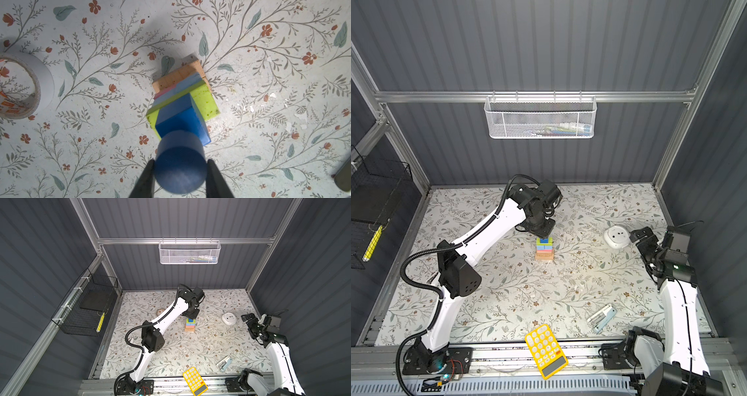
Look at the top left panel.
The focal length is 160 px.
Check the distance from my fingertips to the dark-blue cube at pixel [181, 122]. 2.7 cm
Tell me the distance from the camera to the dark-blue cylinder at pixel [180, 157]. 8.7 cm
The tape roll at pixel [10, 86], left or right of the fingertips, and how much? Left 26.2 cm
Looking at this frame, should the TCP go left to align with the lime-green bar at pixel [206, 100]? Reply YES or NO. NO
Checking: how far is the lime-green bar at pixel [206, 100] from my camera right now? 13.8 cm
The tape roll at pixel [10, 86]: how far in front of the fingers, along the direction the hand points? 15.7 cm
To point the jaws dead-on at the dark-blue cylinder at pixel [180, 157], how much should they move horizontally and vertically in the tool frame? Right 0.1 cm, then up 1.2 cm
